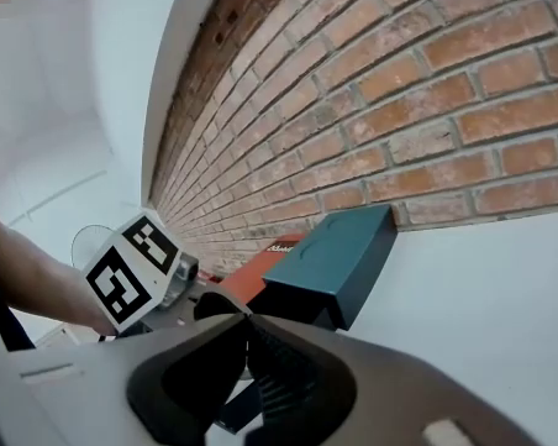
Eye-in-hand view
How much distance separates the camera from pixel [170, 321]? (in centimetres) 14
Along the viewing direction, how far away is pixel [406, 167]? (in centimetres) 30
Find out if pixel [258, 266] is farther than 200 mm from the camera Yep
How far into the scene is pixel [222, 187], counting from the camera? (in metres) 0.74
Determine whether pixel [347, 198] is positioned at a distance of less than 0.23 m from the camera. Nope
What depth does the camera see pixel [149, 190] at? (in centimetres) 169
